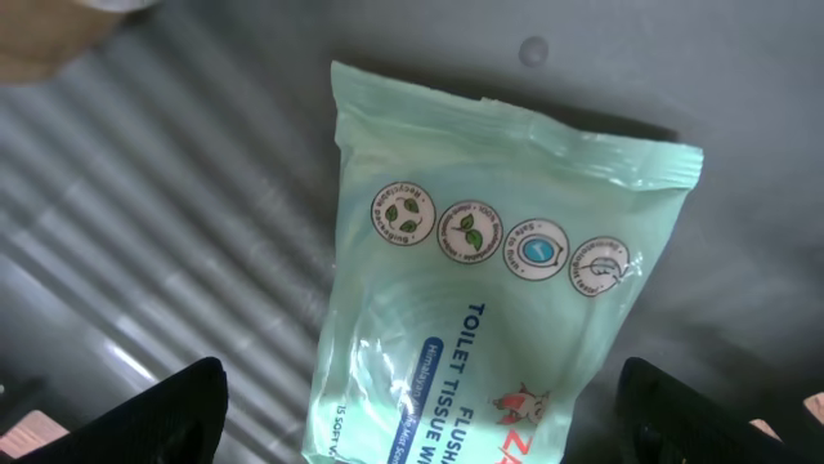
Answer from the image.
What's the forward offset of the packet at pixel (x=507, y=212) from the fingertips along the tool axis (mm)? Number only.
15
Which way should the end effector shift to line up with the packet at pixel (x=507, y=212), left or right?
right
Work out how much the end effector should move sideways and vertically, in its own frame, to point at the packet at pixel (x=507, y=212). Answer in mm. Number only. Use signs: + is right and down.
22, -35
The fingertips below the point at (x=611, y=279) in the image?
yes
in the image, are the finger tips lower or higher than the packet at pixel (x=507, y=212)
lower
